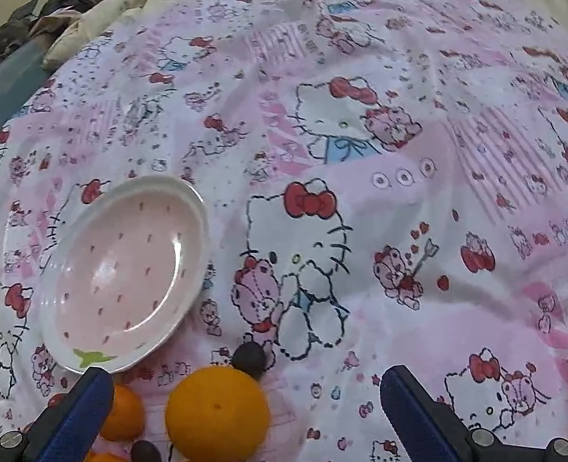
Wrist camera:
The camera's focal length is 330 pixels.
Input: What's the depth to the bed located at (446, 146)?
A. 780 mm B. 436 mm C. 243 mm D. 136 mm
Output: C. 243 mm
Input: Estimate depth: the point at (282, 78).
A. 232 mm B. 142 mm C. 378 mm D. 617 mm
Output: C. 378 mm
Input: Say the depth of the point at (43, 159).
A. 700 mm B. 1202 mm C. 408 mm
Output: C. 408 mm
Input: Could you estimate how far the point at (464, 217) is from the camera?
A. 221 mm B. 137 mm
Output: A. 221 mm
